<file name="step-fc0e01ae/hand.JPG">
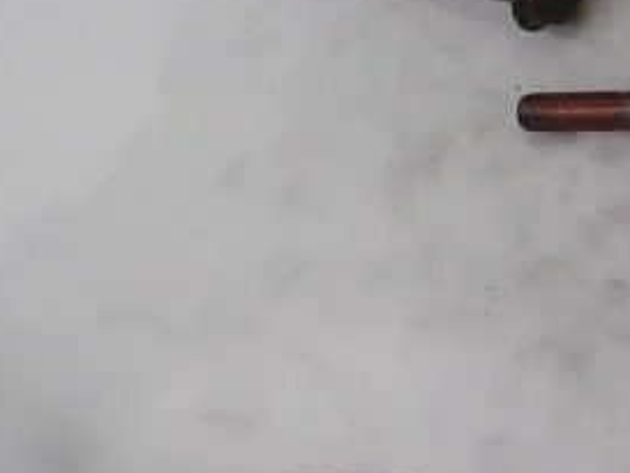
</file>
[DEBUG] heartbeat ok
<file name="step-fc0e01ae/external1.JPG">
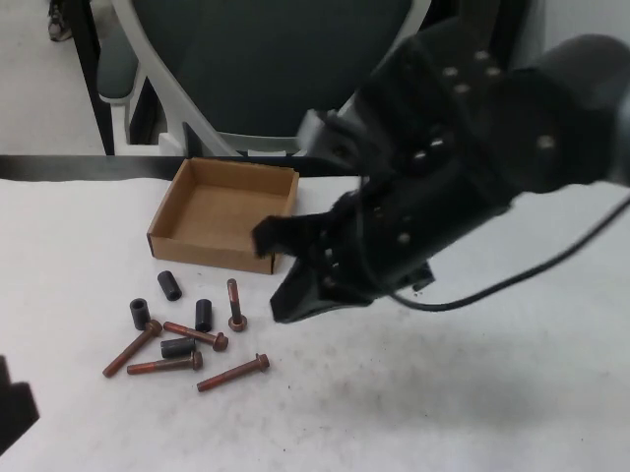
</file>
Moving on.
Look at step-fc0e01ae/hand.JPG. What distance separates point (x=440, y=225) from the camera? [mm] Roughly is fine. 301 mm
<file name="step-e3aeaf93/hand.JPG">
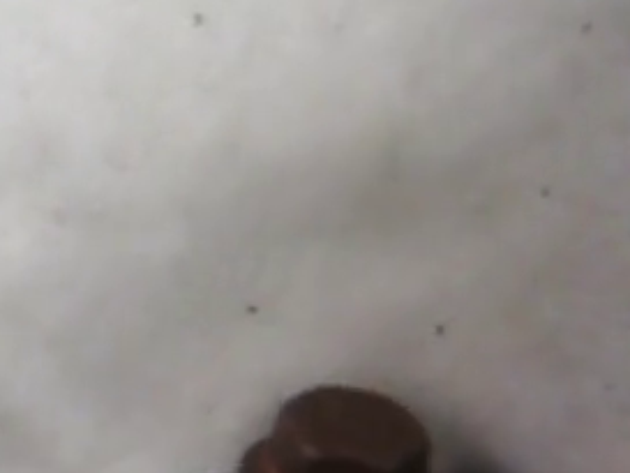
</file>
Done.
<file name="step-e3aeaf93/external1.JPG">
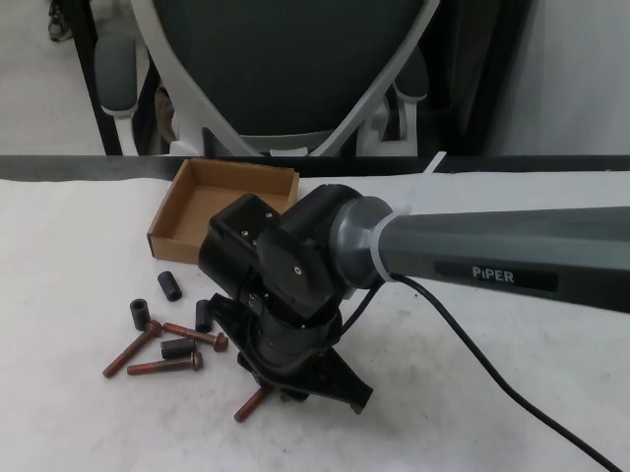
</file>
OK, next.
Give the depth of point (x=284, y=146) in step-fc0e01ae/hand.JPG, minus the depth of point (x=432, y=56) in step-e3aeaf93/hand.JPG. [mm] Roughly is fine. 224 mm
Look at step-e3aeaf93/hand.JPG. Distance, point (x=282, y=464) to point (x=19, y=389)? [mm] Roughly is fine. 35 mm
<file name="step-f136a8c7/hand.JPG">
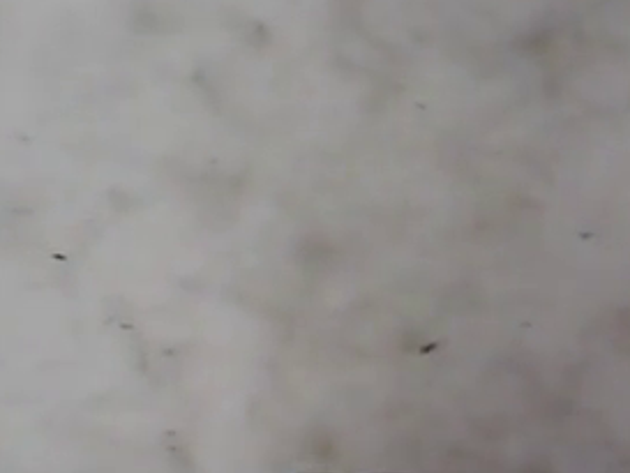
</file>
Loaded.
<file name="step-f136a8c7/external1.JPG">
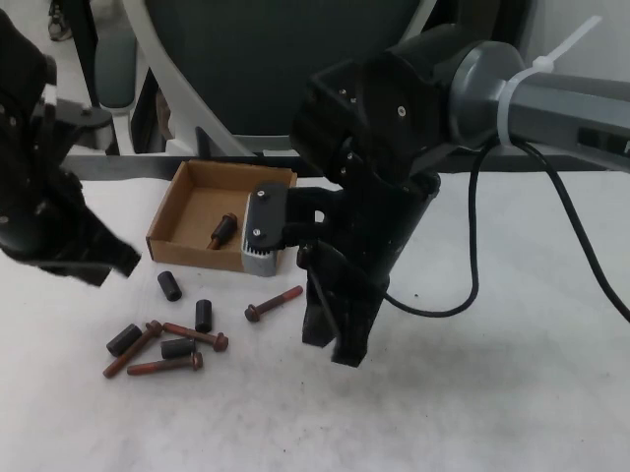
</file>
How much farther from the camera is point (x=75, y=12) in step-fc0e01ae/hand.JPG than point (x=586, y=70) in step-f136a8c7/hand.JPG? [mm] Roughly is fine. 179 mm
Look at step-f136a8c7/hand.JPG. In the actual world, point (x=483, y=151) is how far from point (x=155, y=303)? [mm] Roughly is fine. 69 mm
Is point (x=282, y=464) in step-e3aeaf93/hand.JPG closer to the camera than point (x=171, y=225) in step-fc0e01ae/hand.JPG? Yes
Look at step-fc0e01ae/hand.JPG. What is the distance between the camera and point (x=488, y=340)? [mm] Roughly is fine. 291 mm
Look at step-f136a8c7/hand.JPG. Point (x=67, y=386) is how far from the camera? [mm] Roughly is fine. 221 mm
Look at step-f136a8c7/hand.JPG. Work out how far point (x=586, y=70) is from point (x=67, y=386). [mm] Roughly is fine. 117 mm
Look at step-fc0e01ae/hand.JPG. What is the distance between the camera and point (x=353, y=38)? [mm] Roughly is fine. 319 mm
